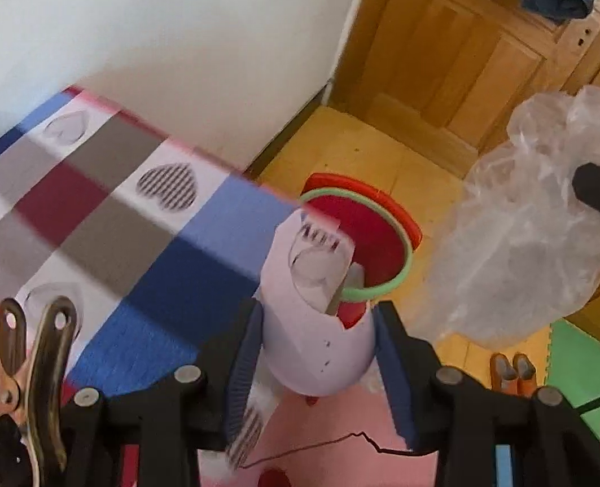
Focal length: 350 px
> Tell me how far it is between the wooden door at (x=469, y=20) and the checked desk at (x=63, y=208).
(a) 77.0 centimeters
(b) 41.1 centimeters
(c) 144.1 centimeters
c
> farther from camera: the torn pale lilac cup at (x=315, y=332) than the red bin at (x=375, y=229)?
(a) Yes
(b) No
b
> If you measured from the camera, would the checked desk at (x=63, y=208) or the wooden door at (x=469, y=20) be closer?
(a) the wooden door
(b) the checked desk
b
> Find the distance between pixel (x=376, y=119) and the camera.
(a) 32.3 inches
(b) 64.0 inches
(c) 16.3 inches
b
